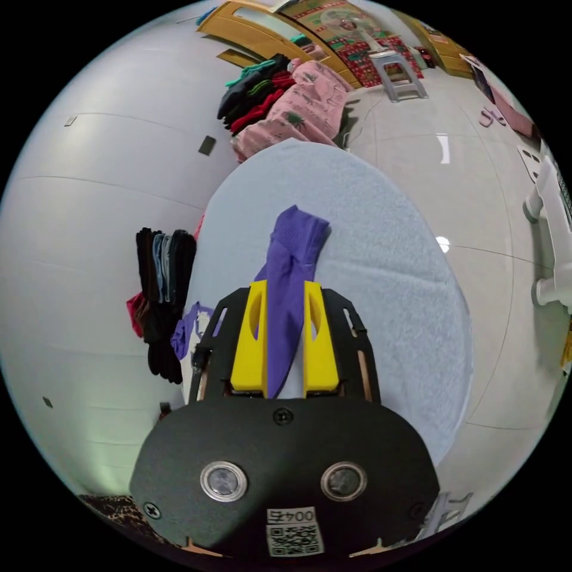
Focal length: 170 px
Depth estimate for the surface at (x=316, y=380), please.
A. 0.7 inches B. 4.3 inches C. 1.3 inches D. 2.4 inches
D.
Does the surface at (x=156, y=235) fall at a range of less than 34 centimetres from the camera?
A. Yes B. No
B.
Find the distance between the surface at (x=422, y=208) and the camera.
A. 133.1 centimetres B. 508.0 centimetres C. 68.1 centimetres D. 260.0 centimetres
C.
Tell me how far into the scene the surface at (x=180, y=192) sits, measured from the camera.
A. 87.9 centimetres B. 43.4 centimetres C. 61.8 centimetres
A.
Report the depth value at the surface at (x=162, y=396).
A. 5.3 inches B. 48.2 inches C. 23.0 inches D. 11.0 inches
B.
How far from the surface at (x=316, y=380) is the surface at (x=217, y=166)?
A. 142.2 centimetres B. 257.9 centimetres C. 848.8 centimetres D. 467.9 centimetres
A.
